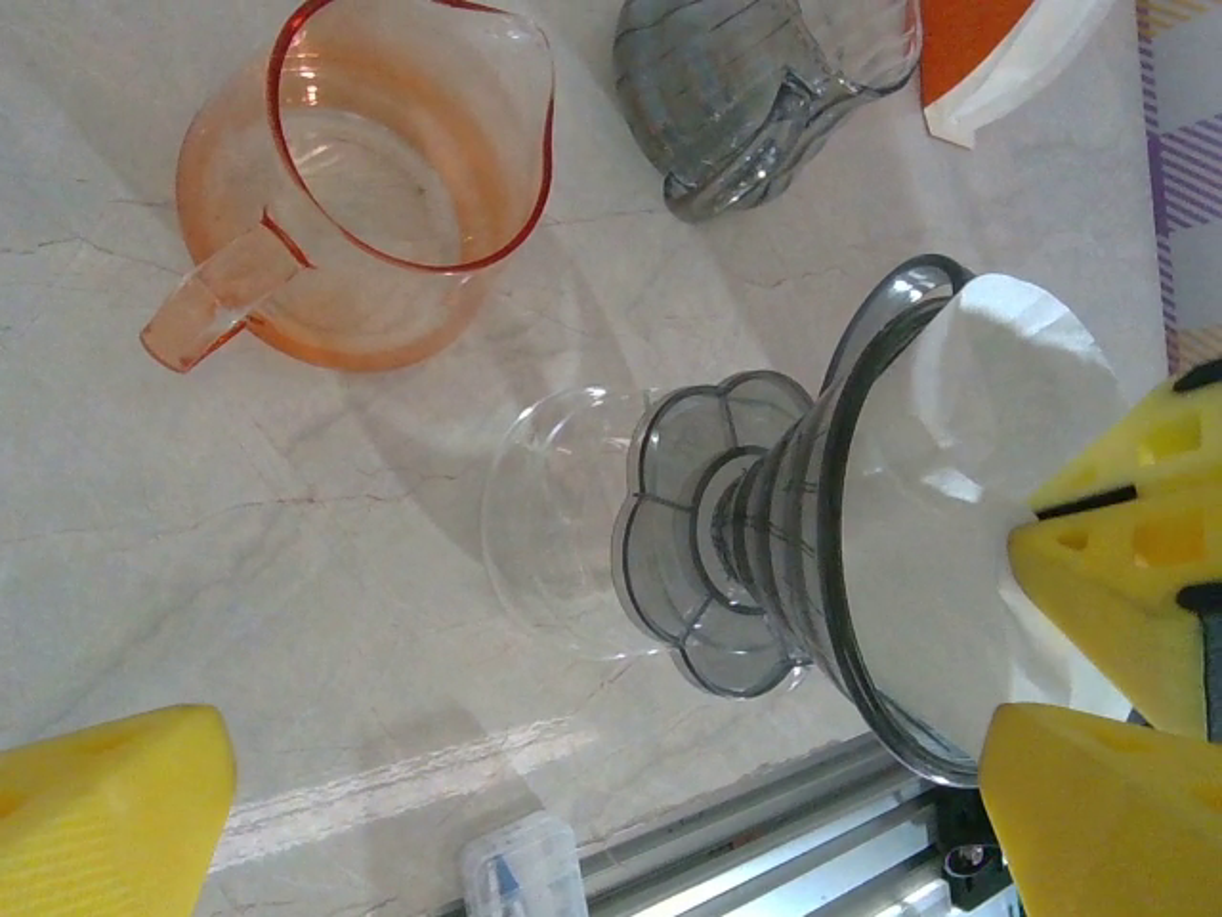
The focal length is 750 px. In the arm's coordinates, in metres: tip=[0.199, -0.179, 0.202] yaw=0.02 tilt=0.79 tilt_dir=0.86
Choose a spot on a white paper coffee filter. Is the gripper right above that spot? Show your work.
White paper coffee filter: at (1003, 383)
Going straight down, the gripper lands at: (289, 618)
Gap right in the picture ≈ 0.101 m
Gap up in the picture ≈ 0.056 m
Picture right, in the arm's axes = (cos(yaw), sin(yaw)) = (cos(0.02), sin(0.02)) = (1.000, 0.020)
Picture up, in the arm's axes = (-sin(yaw), cos(yaw)) = (-0.020, 1.000)
Move = gap right × picture right + gap up × picture up = 0.101 × (1.000, 0.020) + 0.056 × (-0.020, 1.000) = (0.100, 0.058) m
Target = tip + move = (0.199, -0.179) + (0.100, 0.058) = (0.299, -0.121) m
Distance to move = √(0.100² + 0.058²) = 0.116 m
Lined up (within 0.02 m)? 0.116 ≥ 0.02, so no
